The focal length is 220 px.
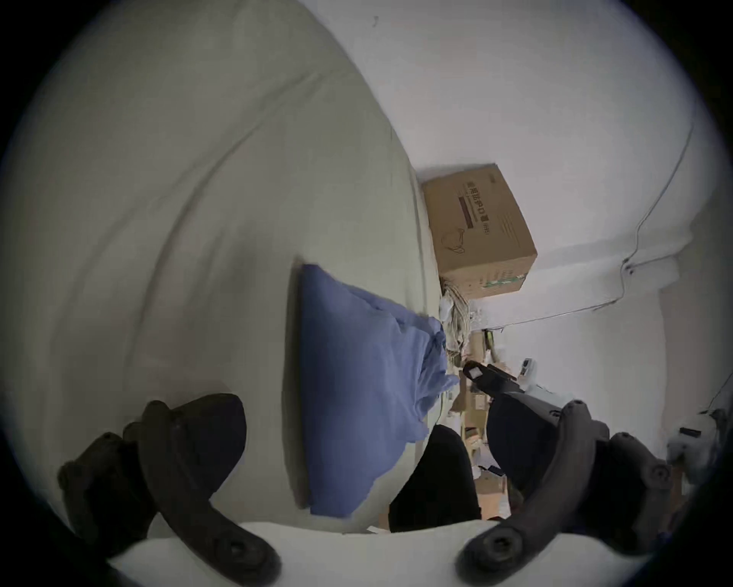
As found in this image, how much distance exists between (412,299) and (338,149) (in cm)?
28.4

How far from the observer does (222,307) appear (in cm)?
8.4

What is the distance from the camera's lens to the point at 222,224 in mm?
89

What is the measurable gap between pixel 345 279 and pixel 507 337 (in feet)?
11.411

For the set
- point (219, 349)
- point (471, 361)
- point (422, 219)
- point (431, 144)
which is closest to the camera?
point (219, 349)

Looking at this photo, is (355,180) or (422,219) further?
(422,219)

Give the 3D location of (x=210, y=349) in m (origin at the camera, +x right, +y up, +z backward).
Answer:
(-0.066, -0.023, -0.075)

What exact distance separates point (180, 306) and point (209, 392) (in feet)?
0.123

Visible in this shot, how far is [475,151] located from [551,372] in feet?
10.663

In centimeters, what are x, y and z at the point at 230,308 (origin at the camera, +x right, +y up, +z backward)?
(-6.3, -0.7, -8.8)

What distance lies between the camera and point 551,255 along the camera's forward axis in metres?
1.695

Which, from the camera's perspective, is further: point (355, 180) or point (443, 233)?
point (443, 233)

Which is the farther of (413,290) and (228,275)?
(413,290)

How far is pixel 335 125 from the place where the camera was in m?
0.230

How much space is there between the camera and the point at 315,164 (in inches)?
6.86

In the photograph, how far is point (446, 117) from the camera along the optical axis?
74.5 centimetres

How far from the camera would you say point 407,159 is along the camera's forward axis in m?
0.871

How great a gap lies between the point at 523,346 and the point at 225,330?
3633mm

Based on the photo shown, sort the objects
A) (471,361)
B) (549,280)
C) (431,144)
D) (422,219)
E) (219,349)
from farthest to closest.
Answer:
(549,280)
(431,144)
(422,219)
(471,361)
(219,349)

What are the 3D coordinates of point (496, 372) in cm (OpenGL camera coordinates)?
(24.0, -14.3, -33.9)

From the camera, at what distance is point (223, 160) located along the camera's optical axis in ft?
0.293

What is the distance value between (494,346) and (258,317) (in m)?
3.136

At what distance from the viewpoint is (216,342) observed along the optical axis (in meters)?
0.078
